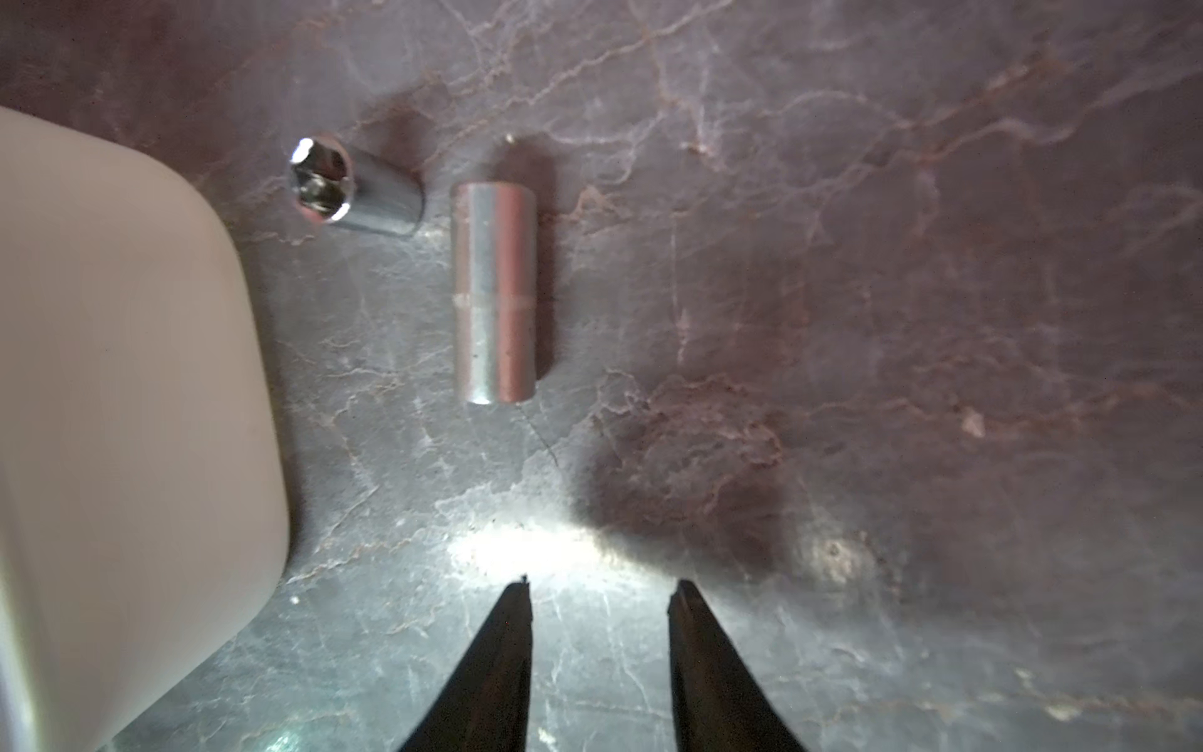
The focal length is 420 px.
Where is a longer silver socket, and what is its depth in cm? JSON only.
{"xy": [495, 220], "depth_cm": 9.2}
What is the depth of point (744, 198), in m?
0.095
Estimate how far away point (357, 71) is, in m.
0.114
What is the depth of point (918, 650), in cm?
10.0
